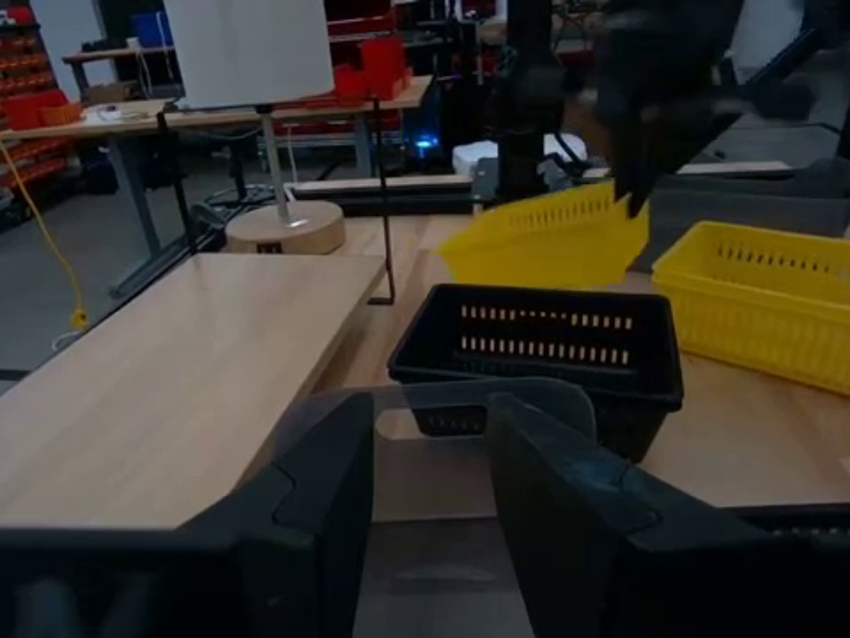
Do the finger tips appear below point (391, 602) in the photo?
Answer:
No.
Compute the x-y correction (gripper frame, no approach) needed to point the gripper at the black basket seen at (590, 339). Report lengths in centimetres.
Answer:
Aligning the claw with the black basket seen at (590, 339) in the end effector's frame takes 12.8 centimetres right and 8.9 centimetres down.
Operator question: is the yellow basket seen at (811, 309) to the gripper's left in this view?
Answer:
no
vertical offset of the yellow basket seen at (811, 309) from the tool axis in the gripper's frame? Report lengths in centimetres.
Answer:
In the end effector's frame, the vertical correction needed to align with the yellow basket seen at (811, 309) is 5.5 centimetres down.
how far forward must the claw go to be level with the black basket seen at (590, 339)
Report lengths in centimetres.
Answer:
Roughly 27.1 centimetres ahead of the tips.
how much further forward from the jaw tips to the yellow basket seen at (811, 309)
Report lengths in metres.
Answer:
0.235 metres from the fingertips.
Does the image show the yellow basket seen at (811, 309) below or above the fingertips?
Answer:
The yellow basket seen at (811, 309) appears above the fingertips in the image.
